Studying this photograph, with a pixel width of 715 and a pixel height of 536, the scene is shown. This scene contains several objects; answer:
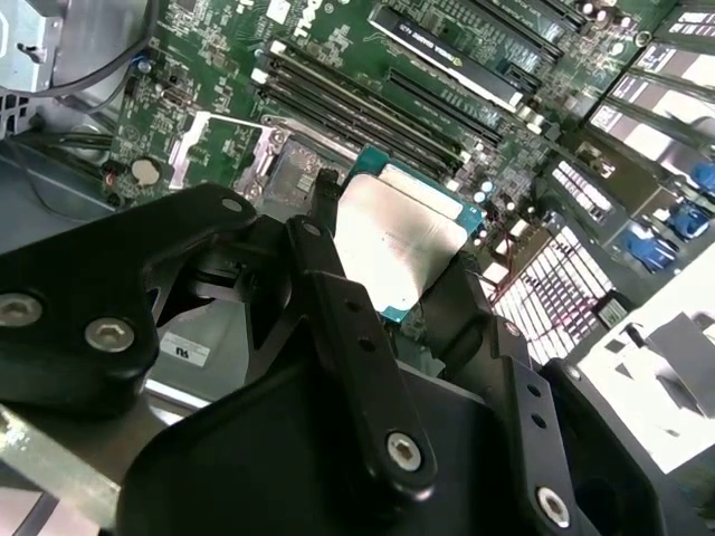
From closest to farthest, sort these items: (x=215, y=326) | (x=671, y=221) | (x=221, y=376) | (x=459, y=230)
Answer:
(x=459, y=230) → (x=671, y=221) → (x=221, y=376) → (x=215, y=326)

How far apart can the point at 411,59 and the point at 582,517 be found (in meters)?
0.278

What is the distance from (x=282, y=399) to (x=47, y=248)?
0.044 metres

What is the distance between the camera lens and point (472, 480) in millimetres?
71

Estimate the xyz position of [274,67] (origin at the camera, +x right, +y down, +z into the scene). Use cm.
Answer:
(-5.2, -12.7, 28.4)

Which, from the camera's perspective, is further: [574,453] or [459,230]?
[459,230]

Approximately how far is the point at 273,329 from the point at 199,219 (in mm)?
29

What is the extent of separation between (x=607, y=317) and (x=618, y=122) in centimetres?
16.3

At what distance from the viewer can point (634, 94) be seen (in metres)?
0.290

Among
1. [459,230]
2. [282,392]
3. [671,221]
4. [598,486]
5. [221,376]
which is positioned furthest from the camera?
[221,376]

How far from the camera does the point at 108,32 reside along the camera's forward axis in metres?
0.298

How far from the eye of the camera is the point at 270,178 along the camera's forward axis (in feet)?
1.082

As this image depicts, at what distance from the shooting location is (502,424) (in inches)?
3.26

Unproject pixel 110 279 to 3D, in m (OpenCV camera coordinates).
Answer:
(-0.039, 0.002, 0.069)

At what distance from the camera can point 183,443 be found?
0.056 metres

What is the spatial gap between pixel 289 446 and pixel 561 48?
305 mm

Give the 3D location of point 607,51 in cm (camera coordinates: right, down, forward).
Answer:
(16.0, -13.6, 27.9)

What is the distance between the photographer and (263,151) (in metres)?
0.313

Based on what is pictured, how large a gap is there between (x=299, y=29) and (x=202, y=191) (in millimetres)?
222

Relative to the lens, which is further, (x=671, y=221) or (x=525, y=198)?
(x=525, y=198)

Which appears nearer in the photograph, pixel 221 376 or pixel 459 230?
pixel 459 230

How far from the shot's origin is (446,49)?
22.1 cm

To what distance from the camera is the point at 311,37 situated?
0.282 metres
